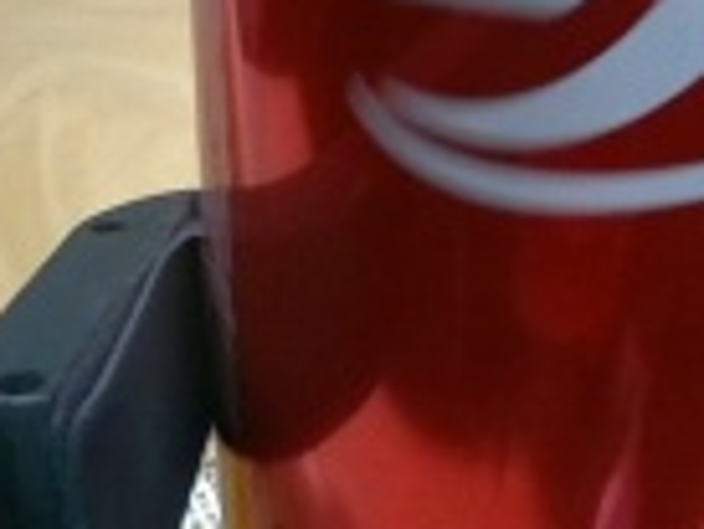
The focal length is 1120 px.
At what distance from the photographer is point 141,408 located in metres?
0.081

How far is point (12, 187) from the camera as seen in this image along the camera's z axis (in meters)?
0.196

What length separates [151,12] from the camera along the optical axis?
7.73 inches

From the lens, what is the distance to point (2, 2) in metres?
0.173

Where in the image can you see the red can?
(562, 172)

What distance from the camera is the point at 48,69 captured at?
18.8 cm

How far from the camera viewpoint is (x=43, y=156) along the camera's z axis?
0.198 metres

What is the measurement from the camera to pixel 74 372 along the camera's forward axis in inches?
2.88
